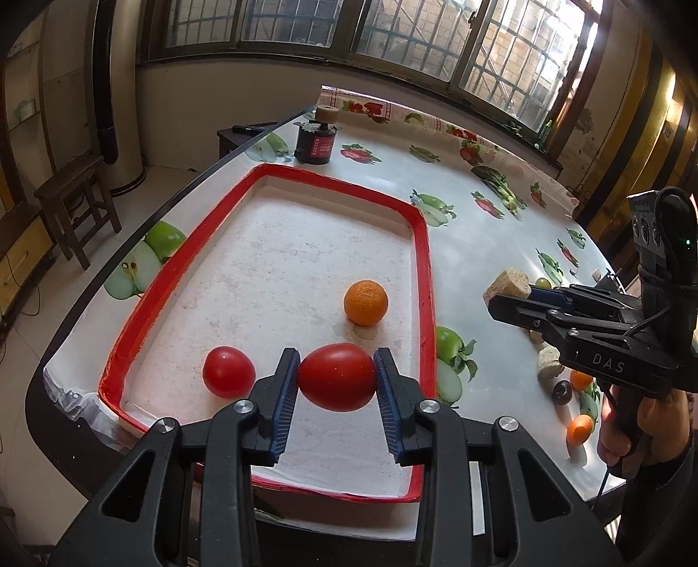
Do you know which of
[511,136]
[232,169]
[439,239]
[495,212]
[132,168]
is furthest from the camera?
[132,168]

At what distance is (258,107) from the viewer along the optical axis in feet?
4.08

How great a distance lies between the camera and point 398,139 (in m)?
0.58

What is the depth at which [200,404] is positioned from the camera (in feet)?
0.48

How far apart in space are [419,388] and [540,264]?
444 millimetres

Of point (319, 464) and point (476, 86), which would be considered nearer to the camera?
point (319, 464)

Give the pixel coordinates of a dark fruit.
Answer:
(562, 391)

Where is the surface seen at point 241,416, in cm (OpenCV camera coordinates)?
(-2.8, 3.9, 7.0)

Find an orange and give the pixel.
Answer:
(365, 302)

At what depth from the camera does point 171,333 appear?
0.17m

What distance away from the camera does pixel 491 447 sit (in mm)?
58

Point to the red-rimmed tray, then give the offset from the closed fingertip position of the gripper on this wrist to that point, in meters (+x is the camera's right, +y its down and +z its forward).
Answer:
(425, 279), offset (0.083, -0.040, 0.105)

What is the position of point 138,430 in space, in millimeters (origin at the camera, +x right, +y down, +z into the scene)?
(-112, 83, 106)

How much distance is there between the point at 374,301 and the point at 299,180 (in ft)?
0.62

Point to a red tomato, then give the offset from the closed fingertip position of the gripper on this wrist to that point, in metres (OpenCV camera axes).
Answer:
[337, 375], offset (0.001, 0.001, -0.027)

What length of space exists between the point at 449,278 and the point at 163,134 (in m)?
2.04

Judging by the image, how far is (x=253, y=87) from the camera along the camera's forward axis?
45.41 inches

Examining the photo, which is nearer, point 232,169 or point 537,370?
point 537,370

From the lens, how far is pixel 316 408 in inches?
6.50

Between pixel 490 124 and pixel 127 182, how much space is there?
227.6 cm

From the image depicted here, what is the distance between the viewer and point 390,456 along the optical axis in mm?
152
